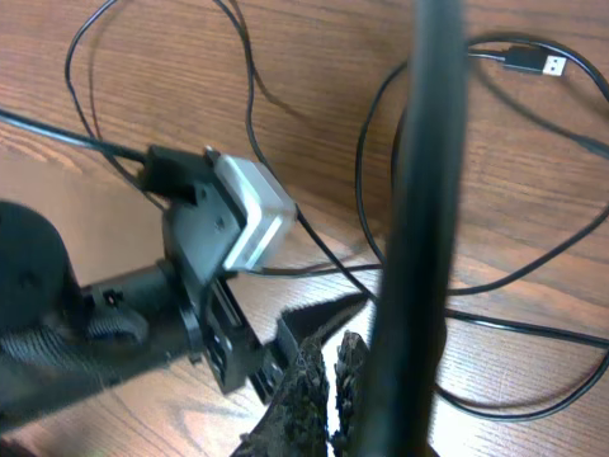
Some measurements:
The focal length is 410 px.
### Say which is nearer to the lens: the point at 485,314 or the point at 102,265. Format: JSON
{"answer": "point at 485,314"}

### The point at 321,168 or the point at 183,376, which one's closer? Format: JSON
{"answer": "point at 321,168"}

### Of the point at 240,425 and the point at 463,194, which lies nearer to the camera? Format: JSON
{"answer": "point at 463,194"}

